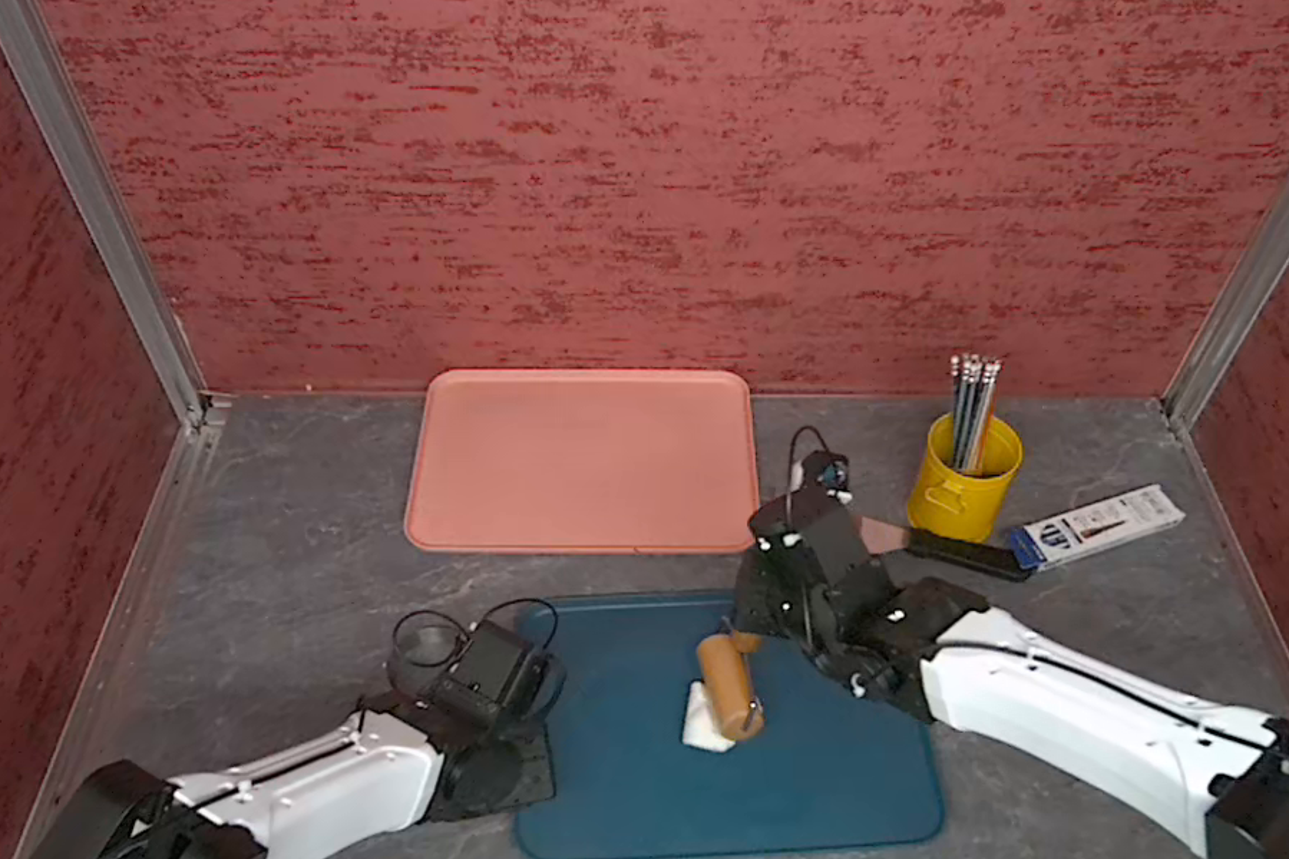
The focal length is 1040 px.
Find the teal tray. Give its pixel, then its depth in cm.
(822, 766), 93.4 cm
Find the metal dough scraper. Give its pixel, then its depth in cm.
(934, 547), 108.5 cm
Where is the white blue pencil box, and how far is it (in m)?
(1054, 538), 1.095 m
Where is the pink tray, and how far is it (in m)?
(506, 459), 1.181 m
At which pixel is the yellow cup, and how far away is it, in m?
(947, 501), 1.042 m
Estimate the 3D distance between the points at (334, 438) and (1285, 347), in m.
1.046
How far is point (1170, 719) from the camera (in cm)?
51.3
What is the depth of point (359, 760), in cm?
59.0
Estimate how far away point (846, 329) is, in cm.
119.5
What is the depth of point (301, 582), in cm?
107.1
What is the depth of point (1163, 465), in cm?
119.4
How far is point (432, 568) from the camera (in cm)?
108.1
